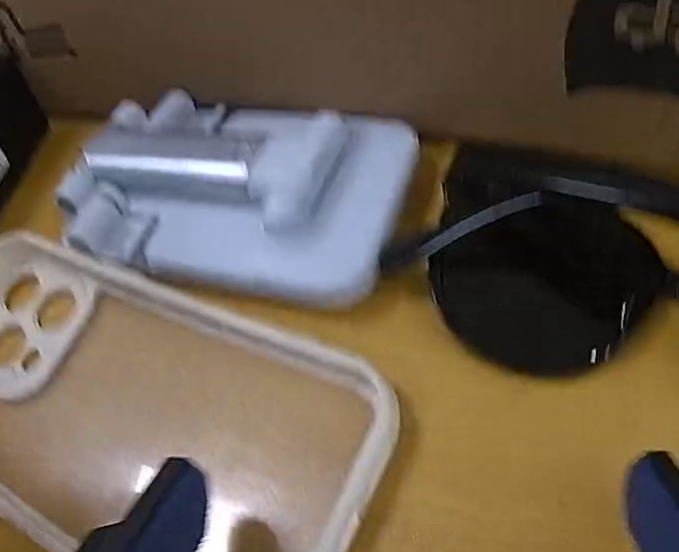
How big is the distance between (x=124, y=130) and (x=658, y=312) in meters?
0.167

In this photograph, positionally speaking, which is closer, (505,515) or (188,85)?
(505,515)

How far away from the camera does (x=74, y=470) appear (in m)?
0.144

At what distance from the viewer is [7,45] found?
0.209 meters

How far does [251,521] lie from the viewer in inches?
5.05

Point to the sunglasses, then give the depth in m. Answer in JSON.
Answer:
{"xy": [555, 290], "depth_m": 0.140}

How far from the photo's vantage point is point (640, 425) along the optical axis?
0.123 metres

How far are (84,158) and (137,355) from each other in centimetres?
6.9

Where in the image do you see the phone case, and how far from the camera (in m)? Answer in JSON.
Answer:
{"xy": [154, 389], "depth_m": 0.153}

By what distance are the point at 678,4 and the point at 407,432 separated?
117 millimetres

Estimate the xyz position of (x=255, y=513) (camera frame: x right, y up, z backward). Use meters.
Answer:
(-0.020, -0.052, -0.129)

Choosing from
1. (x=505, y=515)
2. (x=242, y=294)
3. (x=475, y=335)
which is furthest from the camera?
(x=242, y=294)

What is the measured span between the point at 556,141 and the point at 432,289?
0.060m

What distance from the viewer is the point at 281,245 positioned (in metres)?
0.156

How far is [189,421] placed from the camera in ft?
0.479

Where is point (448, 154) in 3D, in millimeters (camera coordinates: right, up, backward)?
(33, 37, -182)

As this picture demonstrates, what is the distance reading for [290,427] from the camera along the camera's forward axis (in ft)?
0.461

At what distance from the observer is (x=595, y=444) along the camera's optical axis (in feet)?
0.402

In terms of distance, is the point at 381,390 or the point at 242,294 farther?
the point at 242,294
